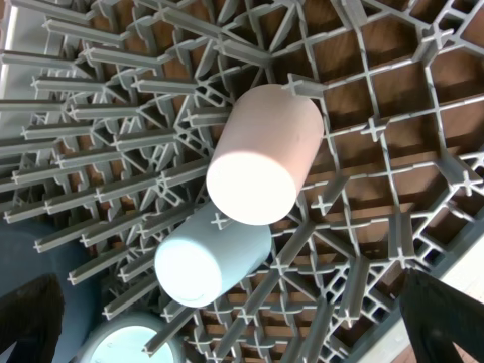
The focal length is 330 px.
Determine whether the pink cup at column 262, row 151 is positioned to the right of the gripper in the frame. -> Yes.
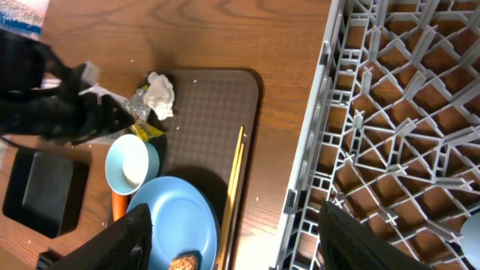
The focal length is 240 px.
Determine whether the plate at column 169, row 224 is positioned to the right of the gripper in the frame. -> No.
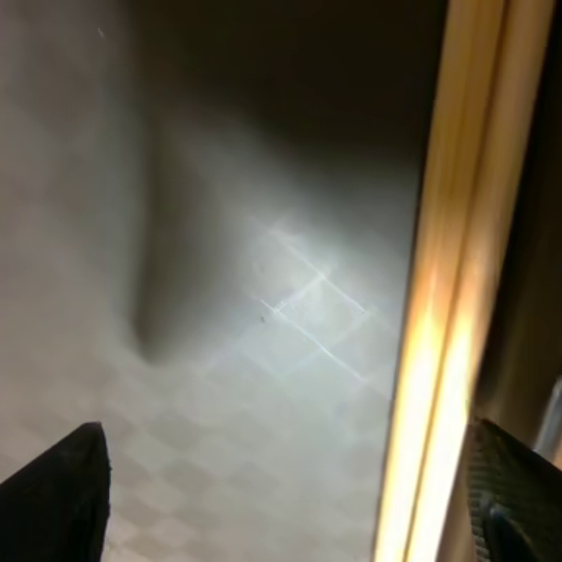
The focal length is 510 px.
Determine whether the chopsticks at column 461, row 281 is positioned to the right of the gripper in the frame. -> Yes.
